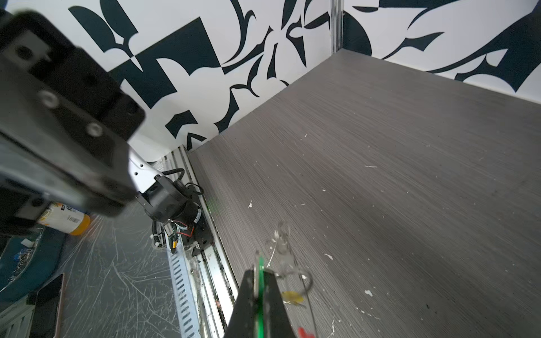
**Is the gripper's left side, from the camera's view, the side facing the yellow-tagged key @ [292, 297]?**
No.

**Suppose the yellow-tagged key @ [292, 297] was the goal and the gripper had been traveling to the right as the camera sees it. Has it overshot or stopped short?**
Stopped short.

